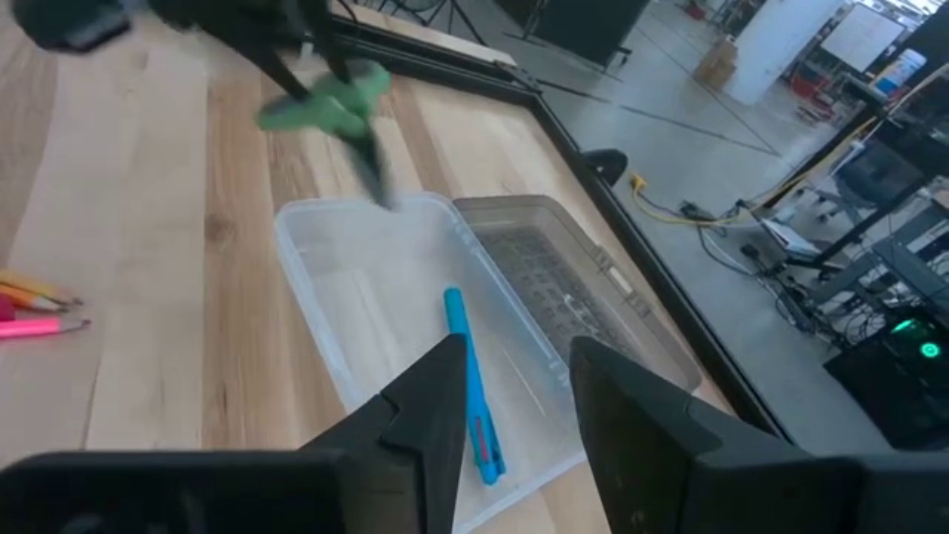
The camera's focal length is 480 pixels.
If the picture were mirrored top-to-bottom, would the blue pen seen at (x=490, y=459) then sit nearer the bottom edge than the yellow pencil seen at (x=11, y=279)?
A: no
B: yes
-> A
In this photo, which way should my eyes move to go from the yellow pencil seen at (x=11, y=279) to the blue pen seen at (x=490, y=459), right or left?
A: right
B: left
-> A
If a text caption were centered exactly between the yellow pencil seen at (x=11, y=279) and the blue pen seen at (x=490, y=459), on which side of the caption would the blue pen seen at (x=490, y=459) be: right or left?
A: left
B: right
-> B
